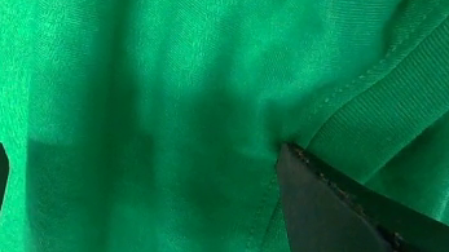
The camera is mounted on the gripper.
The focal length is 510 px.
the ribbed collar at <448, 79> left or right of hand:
right
